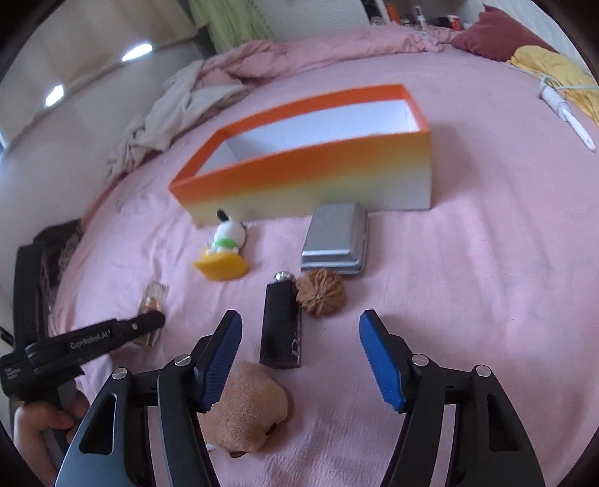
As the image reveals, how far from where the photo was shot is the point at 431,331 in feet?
0.34

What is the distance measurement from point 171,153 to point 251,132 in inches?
21.09

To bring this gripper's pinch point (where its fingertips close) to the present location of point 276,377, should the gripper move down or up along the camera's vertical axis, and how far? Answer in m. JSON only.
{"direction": "down", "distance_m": 0.037}

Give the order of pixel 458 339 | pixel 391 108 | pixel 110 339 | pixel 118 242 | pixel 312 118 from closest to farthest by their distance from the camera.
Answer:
pixel 458 339
pixel 110 339
pixel 391 108
pixel 312 118
pixel 118 242

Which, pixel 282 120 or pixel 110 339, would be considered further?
pixel 282 120

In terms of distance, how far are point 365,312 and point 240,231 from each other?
0.13 m

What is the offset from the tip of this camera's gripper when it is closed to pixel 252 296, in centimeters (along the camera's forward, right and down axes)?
(3.7, -3.6, -0.5)

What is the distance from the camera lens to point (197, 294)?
0.621 ft

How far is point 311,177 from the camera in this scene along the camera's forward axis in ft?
0.50

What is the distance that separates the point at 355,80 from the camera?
16.47 inches

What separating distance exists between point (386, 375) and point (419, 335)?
4.6 centimetres

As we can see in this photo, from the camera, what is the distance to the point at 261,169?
15.6 cm

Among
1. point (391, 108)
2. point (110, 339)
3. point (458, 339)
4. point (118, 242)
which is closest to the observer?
point (458, 339)

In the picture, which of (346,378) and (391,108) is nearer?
(346,378)

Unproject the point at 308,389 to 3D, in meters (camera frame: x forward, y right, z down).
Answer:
(0.112, 0.005, 0.074)

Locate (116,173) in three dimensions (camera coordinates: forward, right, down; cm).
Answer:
(70.0, -77.4, -34.2)

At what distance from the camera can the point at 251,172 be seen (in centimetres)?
16.1

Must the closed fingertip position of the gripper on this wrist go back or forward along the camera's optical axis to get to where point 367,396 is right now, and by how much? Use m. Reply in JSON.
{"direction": "back", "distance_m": 0.031}

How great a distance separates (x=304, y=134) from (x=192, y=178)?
0.14 meters

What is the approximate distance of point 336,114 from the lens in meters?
0.22

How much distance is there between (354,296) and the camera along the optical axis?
136 millimetres

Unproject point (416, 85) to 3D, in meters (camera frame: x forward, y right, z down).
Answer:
(0.301, 0.218, -0.314)

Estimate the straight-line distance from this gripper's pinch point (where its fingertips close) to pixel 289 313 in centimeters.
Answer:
0.8

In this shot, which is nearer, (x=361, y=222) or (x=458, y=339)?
(x=458, y=339)

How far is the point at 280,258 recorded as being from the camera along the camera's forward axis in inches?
6.97

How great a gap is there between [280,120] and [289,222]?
139 mm

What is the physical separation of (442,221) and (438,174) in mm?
56
